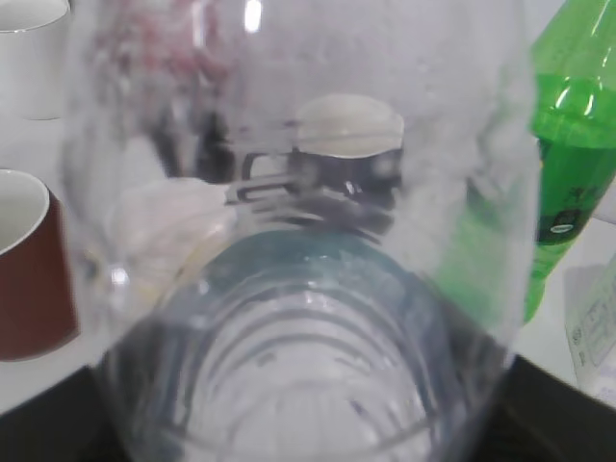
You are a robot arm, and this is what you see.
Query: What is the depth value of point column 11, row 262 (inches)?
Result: It's about 8.9 in away.
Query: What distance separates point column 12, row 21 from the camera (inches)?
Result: Depth: 16.8 in.
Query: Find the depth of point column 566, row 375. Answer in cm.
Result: About 26.1 cm.
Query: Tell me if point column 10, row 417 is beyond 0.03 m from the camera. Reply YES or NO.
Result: YES
